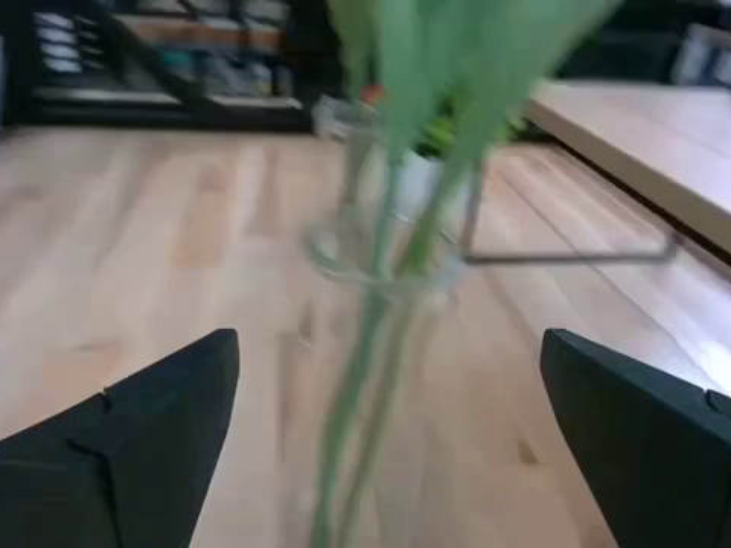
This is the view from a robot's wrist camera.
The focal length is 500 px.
So how far away from us is the spot at (536, 200) in this picture in cm? Return JSON.
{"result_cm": 54}
Depth of the spot at (603, 206) from the viewer in cm? Return JSON.
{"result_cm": 54}
Between the spot at (492, 207) and the spot at (501, 501), which is nearer the lens? Return JSON.
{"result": "spot at (501, 501)"}
Estimate the camera's range to the spot at (585, 216). Give it in cm. Return JSON.
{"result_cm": 51}
Quick one: depth of the spot at (478, 381) in cm? Return JSON.
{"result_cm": 30}
From the camera, how far is the spot at (213, 180) in cm? Return JSON.
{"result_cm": 51}
